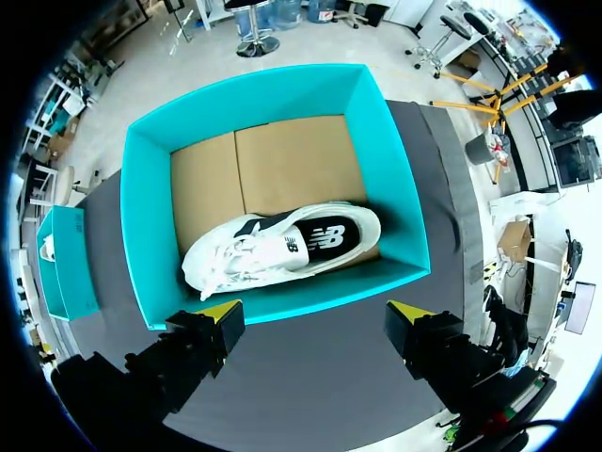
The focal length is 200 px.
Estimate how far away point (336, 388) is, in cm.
33.1
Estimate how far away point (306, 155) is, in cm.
32.5
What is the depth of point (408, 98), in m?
1.206
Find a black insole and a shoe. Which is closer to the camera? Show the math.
Black insole: at (329, 235), depth ≈ 27.7 cm
Shoe: at (251, 251), depth ≈ 23.4 cm
Depths: 23.4 < 27.7
Answer: shoe
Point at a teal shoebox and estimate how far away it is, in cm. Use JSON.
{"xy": [261, 98], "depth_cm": 24.0}
